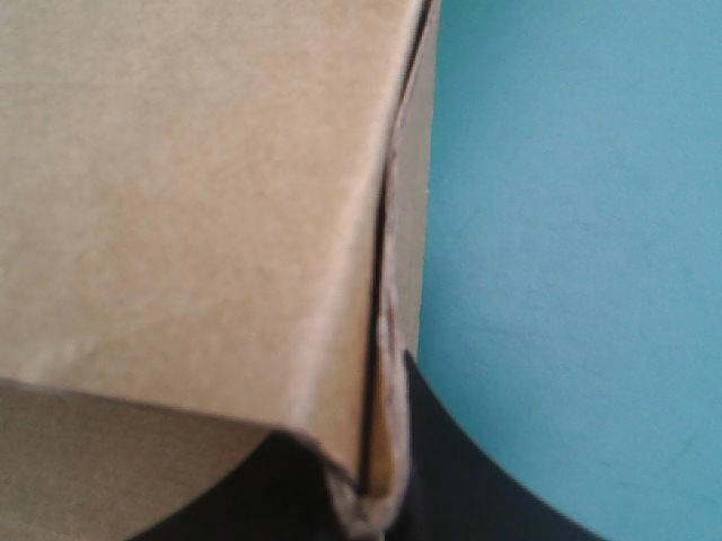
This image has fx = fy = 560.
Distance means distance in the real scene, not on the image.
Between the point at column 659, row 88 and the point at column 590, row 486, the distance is 20.3 centimeters.
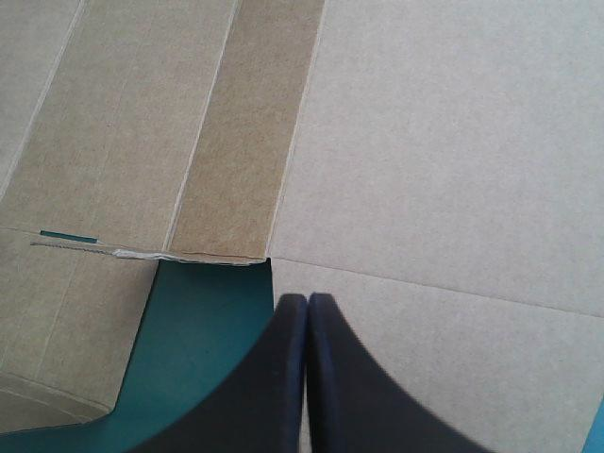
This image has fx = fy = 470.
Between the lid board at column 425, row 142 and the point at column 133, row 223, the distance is 20.8 centimeters.
